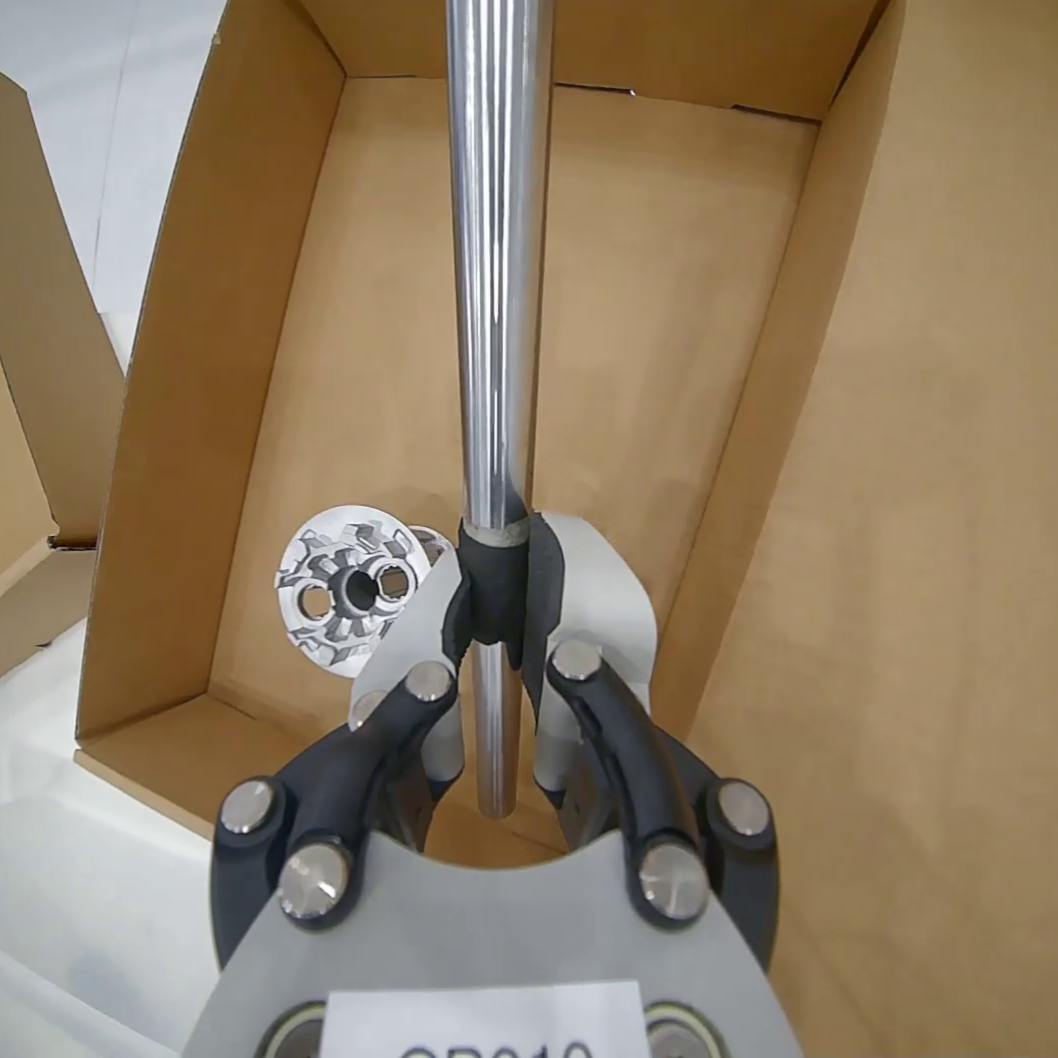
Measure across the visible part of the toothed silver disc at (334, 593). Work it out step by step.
True size: about 5.3 cm
Edge pixels: (297, 645), (390, 515)
Size in the image = sqrt((390 - 297)^2 + (645 - 515)^2) = 160 px
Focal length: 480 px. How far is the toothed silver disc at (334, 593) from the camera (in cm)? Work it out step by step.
Depth = focal length * true size / size in the image = 480 * 5.3 / 160 = 15.9 cm
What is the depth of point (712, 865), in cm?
6.4
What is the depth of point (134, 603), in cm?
18.3
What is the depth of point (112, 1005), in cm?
28.0
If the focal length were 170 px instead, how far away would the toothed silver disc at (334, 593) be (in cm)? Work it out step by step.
Depth = focal length * true size / size in the image = 170 * 5.3 / 160 = 5.6 cm
